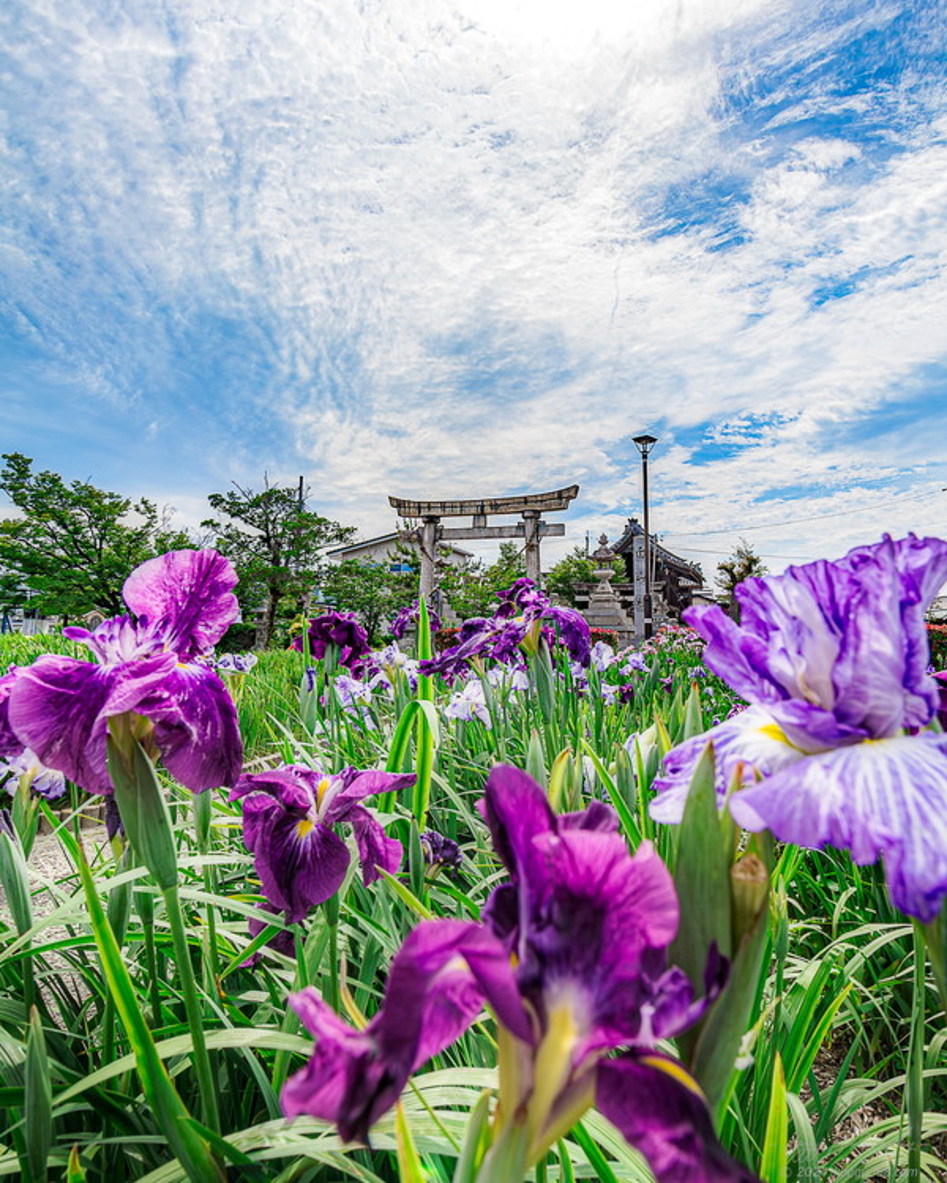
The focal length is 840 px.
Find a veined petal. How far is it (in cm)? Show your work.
Position in the image: (401, 1024)
Opposite edges: (288, 1115), (496, 942)
Apparent span = √((496 - 288)² + (1115 - 942)²) = 271 px
True span ≈ 9.4 cm
Depth = focal length · true span / apparent span = 840 · 9.4 / 271 = 29.1 cm
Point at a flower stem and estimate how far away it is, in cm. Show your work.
Position in the image: (193, 1003)
Opposite edges: (171, 887), (218, 1133)
Apparent span = √((218 - 171)² + (1133 - 887)²) = 250 px
True span ≈ 15.4 cm
Depth = focal length · true span / apparent span = 840 · 15.4 / 250 = 51.7 cm
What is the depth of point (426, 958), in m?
0.297
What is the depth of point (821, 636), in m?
0.400
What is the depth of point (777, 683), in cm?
41.4
